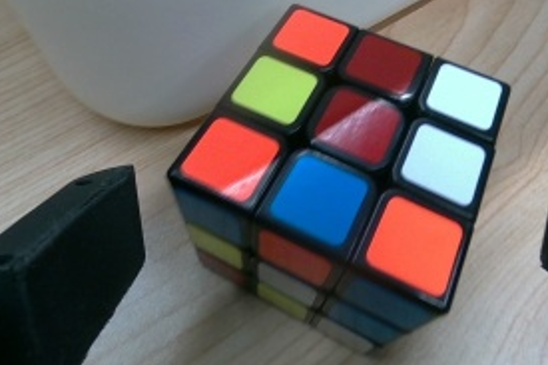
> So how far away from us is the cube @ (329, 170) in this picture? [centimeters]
8.3
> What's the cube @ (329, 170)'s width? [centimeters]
5.5
